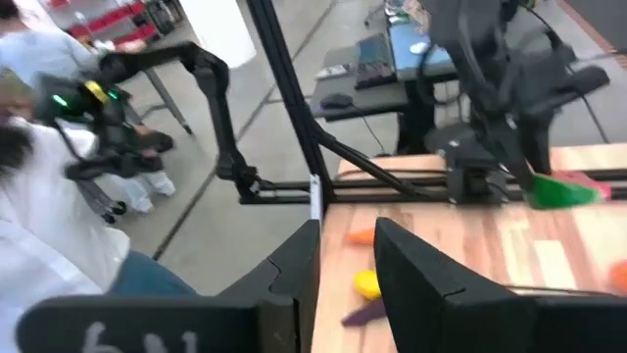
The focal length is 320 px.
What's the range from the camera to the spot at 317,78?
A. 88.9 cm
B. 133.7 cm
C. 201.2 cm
B.
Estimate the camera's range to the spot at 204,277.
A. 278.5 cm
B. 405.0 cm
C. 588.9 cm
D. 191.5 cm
D.
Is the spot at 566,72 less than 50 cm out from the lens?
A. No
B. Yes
B.
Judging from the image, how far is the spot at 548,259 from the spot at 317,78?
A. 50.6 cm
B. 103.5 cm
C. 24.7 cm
B.
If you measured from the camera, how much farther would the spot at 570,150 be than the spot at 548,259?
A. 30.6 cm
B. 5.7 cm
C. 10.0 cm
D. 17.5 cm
D.
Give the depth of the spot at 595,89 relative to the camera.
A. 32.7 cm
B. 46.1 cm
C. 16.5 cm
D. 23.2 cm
A.
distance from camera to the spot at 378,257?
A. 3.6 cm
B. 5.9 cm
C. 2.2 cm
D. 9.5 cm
D.
